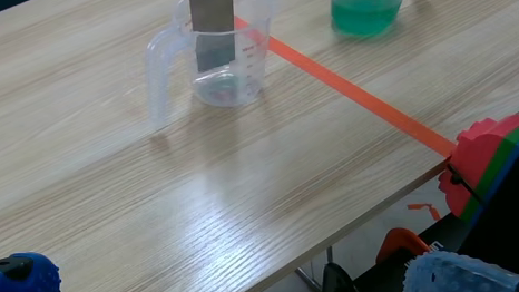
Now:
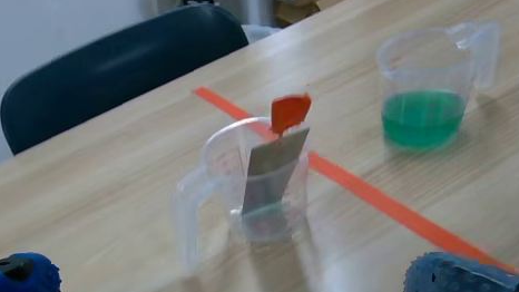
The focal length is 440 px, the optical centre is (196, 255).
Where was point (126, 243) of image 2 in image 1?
[92, 108]
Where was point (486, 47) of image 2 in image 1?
out of view
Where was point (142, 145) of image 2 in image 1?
[99, 22]
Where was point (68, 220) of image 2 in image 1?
[30, 88]
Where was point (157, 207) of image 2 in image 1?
[121, 78]
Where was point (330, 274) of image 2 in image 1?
[282, 133]
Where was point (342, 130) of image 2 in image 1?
[294, 17]
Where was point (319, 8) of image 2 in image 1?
out of view
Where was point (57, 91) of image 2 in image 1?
out of view
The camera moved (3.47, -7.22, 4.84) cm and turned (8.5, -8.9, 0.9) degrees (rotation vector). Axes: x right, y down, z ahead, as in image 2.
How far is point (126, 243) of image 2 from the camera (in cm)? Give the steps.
In image 1: (92, 108)
Lens distortion: small
With the camera's turn undone = (92, 108) rotated by (-8.5, 8.9, -0.9) degrees = (163, 181)
Shift in y = 181 - 243 = -62 px
Pixels from centre = 181 - 255 = -74 px
Depth = (focal length * move down - pixels from centre * move ahead) / shift = (440 * (-7.22) - (-74) * 4.84) / (-62) = (-3176.8 - (-358.16)) / (-62) = -2818.64 / (-62) = 45.5 cm
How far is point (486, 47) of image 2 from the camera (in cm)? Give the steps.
In image 1: out of view, so can't triangulate
Depth: about 43.3 cm
